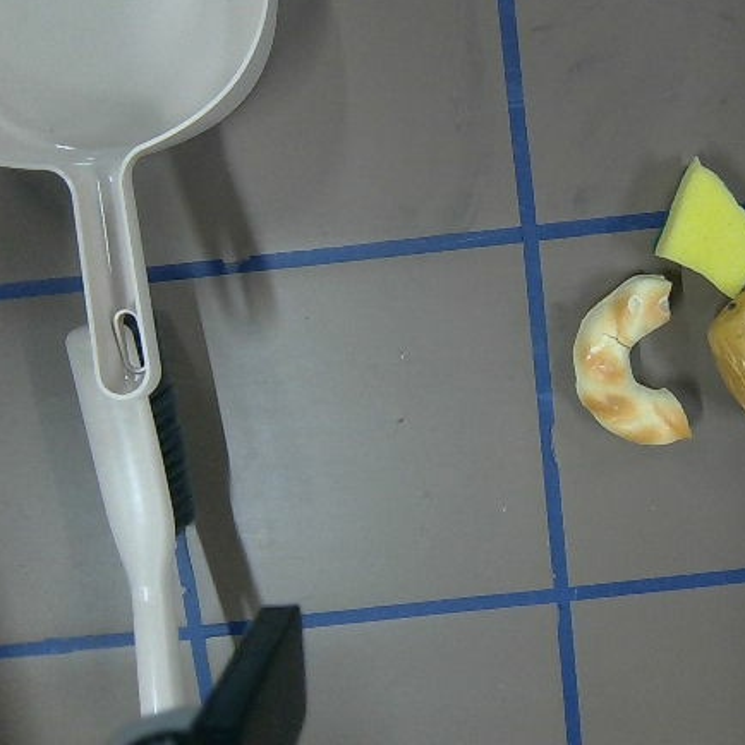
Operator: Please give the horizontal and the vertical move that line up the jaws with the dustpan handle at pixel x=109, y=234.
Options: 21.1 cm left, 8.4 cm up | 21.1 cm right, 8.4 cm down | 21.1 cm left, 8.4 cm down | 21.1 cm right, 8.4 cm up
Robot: 21.1 cm left, 8.4 cm up
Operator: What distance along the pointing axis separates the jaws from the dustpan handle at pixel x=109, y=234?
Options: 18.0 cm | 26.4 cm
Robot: 26.4 cm
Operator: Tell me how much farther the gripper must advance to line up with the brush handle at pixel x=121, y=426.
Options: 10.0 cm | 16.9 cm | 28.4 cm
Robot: 28.4 cm
